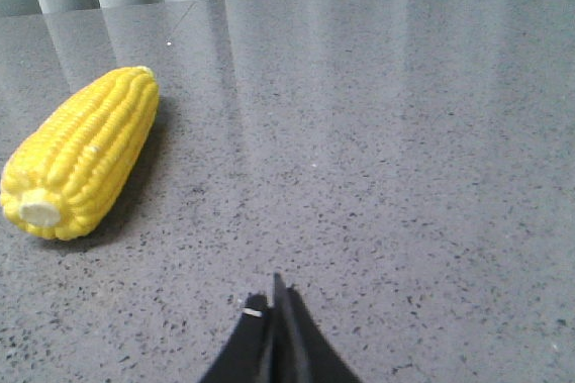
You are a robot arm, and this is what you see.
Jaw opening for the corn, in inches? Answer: 1.9 in
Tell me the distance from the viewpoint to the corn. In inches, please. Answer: 8.7 in
